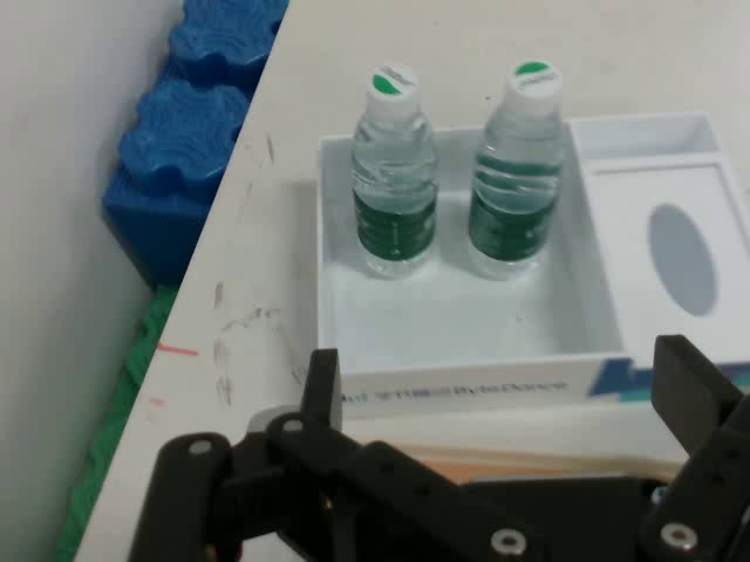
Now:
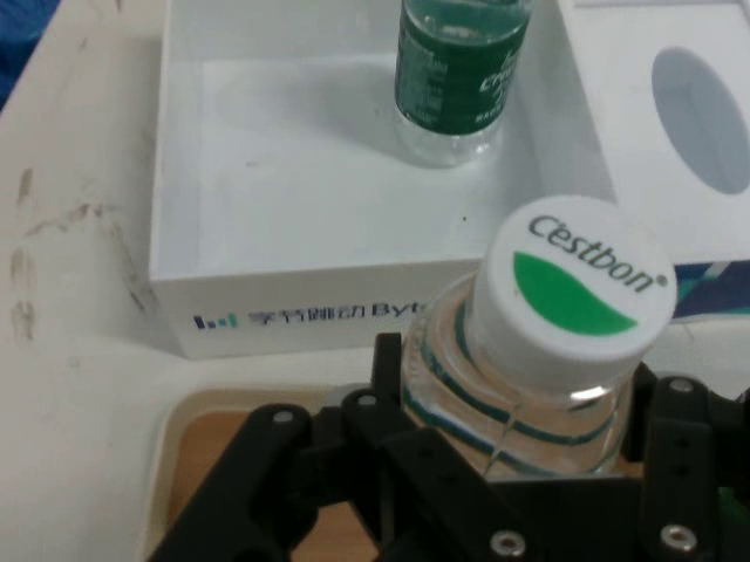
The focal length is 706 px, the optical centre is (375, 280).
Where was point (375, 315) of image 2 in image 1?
[457, 393]
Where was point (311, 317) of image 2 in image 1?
[414, 396]
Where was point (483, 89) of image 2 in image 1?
[528, 236]
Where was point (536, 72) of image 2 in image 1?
[570, 213]
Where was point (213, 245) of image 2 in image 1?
[344, 338]
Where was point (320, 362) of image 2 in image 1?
[418, 422]
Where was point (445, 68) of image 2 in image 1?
[503, 225]
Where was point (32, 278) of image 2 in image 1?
[228, 361]
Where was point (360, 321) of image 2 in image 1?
[446, 397]
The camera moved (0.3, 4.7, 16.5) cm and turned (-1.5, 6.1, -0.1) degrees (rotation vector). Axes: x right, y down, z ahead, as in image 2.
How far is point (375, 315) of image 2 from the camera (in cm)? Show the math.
In image 1: (457, 393)
Lens distortion: small
Corrected for the turn = (457, 393) rotated by (1.5, -6.1, 0.1) degrees = (381, 373)
Shift in y = 373 - 315 = 58 px
Pixels from centre = 373 - 280 = 93 px
Depth = (focal length * move down - pixels from centre * move ahead) / shift = (706 * 4.7 - 93 * 16.5) / 58 = (3318.2 - 1534.5) / 58 = 1783.7 / 58 = 30.8 cm
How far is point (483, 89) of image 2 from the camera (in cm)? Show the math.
In image 1: (528, 236)
Lens distortion: small
Corrected for the turn = (528, 236) rotated by (1.5, -6.1, 0.1) degrees = (451, 219)
Shift in y = 219 - 89 = 130 px
Pixels from centre = 219 - 280 = -61 px
Depth = (focal length * move down - pixels from centre * move ahead) / shift = (706 * 4.7 - (-61) * 16.5) / 130 = (3318.2 - (-1006.5)) / 130 = 4324.7 / 130 = 33.3 cm
